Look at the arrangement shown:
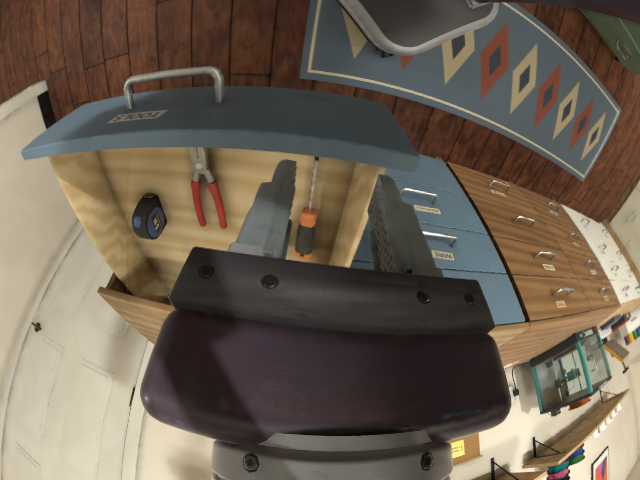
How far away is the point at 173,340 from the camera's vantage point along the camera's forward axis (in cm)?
4.5

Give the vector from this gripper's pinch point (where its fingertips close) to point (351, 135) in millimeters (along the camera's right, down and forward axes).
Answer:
(15, -48, 29)

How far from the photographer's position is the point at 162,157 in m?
0.316

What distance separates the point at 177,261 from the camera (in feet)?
1.691

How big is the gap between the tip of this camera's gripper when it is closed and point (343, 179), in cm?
20.9

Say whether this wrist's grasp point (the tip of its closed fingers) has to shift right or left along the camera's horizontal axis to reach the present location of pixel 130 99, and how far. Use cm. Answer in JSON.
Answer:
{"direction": "left", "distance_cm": 22.3}

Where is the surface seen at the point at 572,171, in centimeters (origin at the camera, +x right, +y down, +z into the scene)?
(159.9, -43.4, 93.2)

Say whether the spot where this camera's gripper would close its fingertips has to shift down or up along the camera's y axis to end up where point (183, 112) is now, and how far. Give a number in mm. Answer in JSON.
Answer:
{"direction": "up", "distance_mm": 85}

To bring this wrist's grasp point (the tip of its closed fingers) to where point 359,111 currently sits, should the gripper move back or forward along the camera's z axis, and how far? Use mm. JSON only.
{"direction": "forward", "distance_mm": 78}

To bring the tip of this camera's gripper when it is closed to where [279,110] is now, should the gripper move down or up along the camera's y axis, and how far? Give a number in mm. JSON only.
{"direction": "up", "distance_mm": 83}

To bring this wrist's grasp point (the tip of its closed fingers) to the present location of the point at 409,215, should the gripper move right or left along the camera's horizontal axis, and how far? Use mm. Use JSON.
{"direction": "right", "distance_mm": 34}

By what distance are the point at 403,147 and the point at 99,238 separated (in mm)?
508

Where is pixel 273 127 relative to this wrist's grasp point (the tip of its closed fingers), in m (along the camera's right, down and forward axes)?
(-0.044, -0.051, 0.021)

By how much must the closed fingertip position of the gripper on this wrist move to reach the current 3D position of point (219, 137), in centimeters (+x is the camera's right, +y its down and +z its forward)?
(-8.5, -4.4, 1.5)

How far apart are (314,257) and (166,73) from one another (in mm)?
397

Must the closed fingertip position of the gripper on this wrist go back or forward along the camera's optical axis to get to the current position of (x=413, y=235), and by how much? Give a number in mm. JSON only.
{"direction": "back", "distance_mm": 49}

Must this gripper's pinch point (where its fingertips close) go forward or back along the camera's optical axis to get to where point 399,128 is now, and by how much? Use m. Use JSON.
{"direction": "forward", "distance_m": 0.062}

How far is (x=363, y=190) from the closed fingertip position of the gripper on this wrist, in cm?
13.0

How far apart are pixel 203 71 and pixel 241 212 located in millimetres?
251

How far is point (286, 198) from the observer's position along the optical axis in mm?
109
